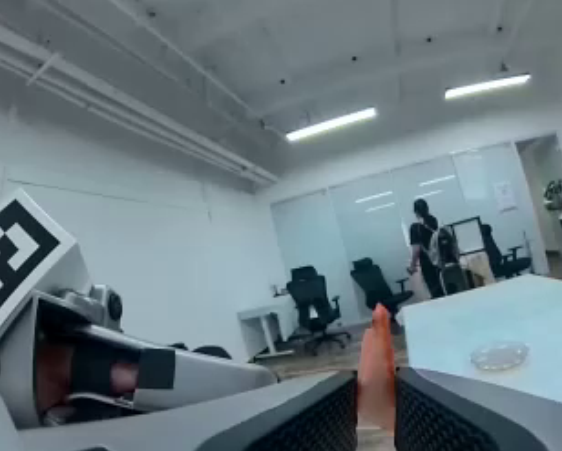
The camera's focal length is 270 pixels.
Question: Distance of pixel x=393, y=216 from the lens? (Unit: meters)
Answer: 4.06 metres

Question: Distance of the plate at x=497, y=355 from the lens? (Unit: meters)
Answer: 0.51 metres

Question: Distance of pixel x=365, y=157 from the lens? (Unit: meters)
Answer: 4.32 metres

